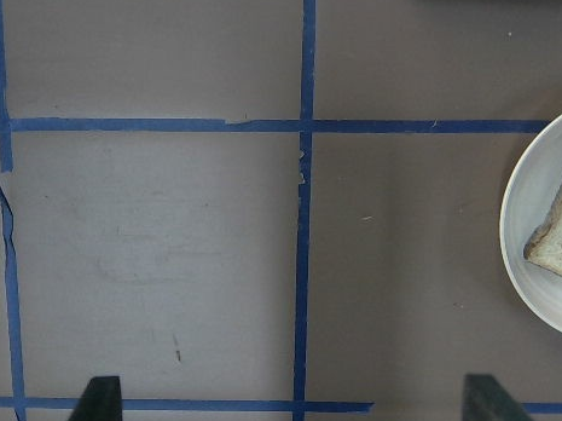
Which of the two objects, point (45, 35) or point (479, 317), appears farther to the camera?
point (479, 317)

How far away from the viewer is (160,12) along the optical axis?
41.9cm

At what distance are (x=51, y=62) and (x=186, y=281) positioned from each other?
0.20 meters

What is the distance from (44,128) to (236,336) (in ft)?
0.76

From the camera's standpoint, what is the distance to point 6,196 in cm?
44.0

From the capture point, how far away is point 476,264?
0.47 metres

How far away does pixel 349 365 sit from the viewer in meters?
0.48

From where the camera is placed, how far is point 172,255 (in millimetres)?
457

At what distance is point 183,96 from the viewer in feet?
1.42

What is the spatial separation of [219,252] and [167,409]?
5.79 inches

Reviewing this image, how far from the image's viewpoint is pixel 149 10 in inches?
16.49

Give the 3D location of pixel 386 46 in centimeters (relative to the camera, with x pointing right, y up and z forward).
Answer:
(8.1, 12.7, 43.4)

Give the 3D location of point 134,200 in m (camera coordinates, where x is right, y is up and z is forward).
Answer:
(-0.118, 0.008, 0.447)

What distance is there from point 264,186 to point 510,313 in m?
0.23

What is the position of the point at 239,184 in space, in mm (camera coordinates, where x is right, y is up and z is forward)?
(-33, 21, 449)

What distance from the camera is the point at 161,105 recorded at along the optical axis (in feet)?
1.42

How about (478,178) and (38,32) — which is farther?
(478,178)

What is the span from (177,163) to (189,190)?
2.3cm

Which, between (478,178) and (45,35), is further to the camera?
(478,178)

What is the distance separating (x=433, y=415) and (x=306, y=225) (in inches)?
7.88

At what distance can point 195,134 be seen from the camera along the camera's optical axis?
0.44 metres
